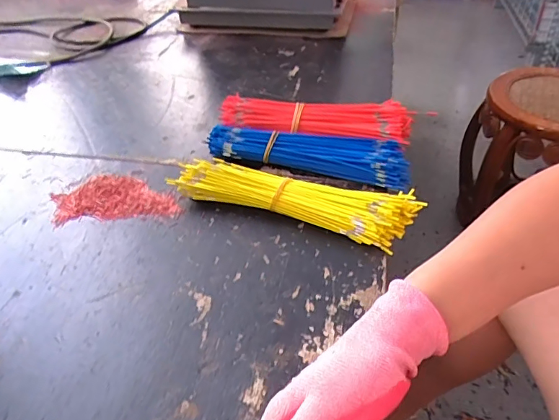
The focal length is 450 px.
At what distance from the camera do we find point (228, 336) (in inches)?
15.37

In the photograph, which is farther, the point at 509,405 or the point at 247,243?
the point at 509,405

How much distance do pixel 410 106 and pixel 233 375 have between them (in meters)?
1.552

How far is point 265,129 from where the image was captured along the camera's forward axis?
58.2cm

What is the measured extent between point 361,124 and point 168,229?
273mm

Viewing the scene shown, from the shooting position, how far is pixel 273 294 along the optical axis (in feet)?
1.374

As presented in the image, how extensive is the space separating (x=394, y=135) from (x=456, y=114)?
1201 mm

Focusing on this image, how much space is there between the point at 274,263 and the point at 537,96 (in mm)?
862

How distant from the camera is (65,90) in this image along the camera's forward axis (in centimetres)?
74.8

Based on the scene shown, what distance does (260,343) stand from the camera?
383 mm

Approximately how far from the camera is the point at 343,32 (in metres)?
0.861

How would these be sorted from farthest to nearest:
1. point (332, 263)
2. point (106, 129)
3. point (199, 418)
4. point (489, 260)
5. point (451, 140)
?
point (451, 140), point (106, 129), point (332, 263), point (199, 418), point (489, 260)

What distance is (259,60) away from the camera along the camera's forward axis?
0.803 m

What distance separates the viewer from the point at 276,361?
0.369 metres

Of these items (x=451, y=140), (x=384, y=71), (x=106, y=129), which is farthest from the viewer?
(x=451, y=140)

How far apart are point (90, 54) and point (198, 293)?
629mm

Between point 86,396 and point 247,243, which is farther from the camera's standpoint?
point 247,243

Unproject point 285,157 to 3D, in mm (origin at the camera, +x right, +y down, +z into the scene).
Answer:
(8, -64, 547)

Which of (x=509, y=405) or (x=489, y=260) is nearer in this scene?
(x=489, y=260)

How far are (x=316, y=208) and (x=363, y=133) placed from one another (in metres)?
0.149

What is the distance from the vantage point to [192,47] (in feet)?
2.836

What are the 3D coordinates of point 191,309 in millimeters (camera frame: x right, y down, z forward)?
(-80, 91, 414)

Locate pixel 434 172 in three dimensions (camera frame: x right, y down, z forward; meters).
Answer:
(0.472, -0.113, 1.346)
